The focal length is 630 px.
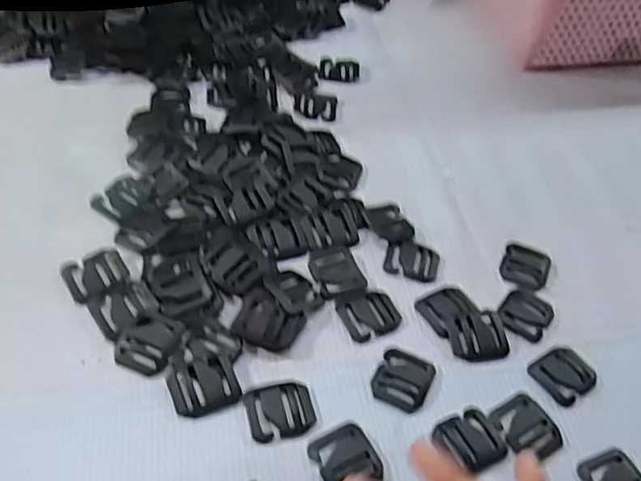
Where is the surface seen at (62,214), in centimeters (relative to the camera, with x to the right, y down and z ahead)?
(-16.7, -1.7, 40.6)

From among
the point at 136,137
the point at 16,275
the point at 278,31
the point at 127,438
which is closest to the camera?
the point at 127,438

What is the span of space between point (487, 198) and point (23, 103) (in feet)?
1.177

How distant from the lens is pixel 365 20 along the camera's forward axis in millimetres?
608

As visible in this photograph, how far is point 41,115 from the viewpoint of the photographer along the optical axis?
1.553ft

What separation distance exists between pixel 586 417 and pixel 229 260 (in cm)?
22.3

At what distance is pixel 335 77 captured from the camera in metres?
0.539

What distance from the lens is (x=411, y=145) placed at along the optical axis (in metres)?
0.488

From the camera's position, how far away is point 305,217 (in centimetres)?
41.5

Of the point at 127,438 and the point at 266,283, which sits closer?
the point at 127,438

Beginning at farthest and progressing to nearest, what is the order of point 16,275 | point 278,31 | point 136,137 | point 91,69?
point 278,31
point 91,69
point 136,137
point 16,275

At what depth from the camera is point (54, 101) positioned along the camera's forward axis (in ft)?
1.593

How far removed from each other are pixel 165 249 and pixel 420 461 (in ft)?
0.676

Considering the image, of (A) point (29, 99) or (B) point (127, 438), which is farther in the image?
(A) point (29, 99)

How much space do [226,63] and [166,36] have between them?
0.060 m

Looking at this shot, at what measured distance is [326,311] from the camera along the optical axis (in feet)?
1.241

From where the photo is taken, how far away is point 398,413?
1.114 feet

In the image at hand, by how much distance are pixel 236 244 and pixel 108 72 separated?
0.716ft

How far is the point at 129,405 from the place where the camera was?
0.327 metres

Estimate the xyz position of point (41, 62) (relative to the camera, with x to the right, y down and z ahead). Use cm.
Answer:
(-22.9, -14.6, 51.4)

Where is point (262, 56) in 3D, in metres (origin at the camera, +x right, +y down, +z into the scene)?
(-0.050, -0.158, 0.539)

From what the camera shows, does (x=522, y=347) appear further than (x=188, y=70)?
No

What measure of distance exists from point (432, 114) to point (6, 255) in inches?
13.00
